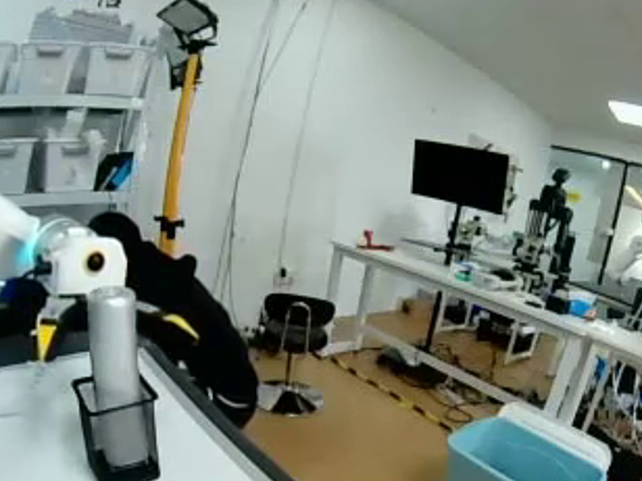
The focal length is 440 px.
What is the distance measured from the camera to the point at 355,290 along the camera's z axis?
11.696 feet

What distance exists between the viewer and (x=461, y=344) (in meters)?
3.34

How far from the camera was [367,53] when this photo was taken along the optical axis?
3.28 meters

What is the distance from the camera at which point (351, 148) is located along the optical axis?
132.43 inches

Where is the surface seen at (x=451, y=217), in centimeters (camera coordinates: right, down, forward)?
(127.0, -25.5, 424.1)

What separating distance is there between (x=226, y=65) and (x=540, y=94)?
3455 mm

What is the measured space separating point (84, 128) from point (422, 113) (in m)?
2.80

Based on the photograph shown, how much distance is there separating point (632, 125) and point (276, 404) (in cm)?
475.9

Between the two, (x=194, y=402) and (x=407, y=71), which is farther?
(x=407, y=71)

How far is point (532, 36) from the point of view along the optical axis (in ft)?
10.10

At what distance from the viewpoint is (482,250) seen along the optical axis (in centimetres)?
293.2

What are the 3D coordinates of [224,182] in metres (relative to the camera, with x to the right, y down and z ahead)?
(-0.621, -0.390, 2.773)

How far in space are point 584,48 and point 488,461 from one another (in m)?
3.25

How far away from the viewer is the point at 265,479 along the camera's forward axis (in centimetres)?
42.0

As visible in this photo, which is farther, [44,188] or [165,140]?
[165,140]

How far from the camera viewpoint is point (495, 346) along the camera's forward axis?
3418 mm

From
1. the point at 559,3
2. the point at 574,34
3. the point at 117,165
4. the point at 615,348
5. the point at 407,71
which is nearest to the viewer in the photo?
the point at 615,348

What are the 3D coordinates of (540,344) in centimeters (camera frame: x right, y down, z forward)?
(202.8, 90.6, 361.8)

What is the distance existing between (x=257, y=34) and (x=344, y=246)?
5.131ft

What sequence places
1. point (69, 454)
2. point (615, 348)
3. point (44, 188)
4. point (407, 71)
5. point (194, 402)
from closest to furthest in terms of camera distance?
point (69, 454) < point (194, 402) < point (615, 348) < point (44, 188) < point (407, 71)

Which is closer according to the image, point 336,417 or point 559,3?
point 336,417

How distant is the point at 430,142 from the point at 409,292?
1.95m

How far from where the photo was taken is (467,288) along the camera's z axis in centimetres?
191.6
